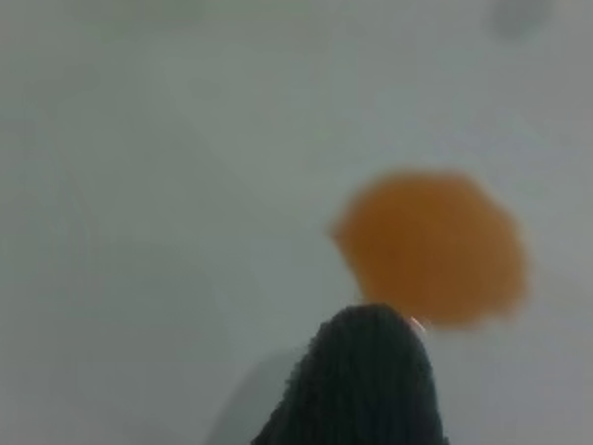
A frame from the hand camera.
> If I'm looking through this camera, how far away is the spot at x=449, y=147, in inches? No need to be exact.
11 in
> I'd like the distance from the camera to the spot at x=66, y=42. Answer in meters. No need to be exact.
0.27 m
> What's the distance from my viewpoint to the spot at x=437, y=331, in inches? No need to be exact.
10 in
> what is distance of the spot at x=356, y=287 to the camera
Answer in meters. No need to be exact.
0.26 m
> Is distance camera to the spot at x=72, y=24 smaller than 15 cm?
No
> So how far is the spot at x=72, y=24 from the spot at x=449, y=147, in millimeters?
91 mm
